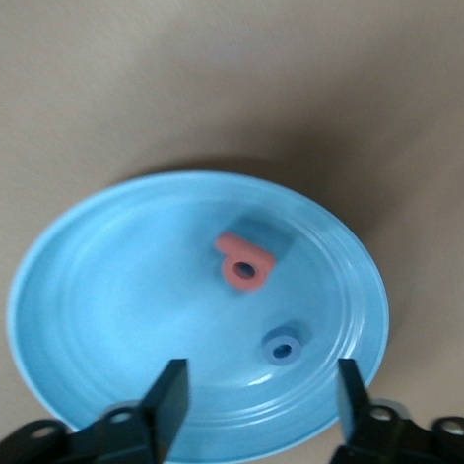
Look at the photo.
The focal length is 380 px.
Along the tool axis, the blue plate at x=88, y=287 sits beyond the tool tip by 4 cm.
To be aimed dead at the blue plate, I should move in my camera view up.
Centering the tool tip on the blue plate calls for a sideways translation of 10 cm left.
